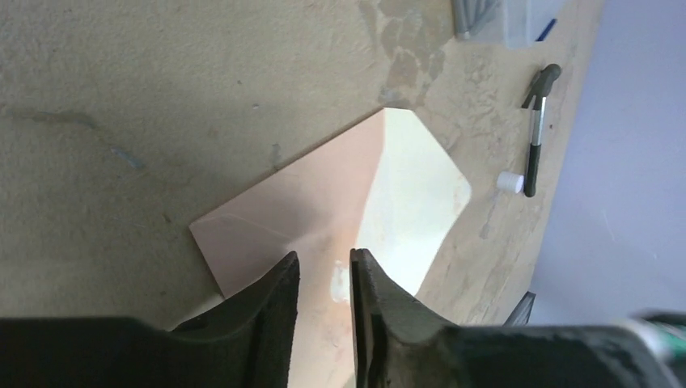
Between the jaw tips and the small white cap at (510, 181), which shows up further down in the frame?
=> the jaw tips
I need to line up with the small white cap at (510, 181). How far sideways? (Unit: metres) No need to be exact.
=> right 0.18 metres
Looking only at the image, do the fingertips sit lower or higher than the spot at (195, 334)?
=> higher
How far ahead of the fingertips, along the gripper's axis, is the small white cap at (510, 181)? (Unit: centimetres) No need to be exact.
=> 17 centimetres
